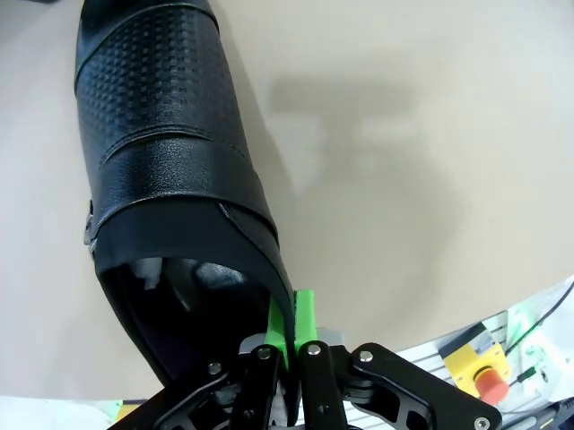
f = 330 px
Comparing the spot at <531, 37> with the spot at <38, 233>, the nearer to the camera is the spot at <531, 37>.
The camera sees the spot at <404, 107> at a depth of 17.2 cm.
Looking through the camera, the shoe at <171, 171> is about 10.0 cm away.
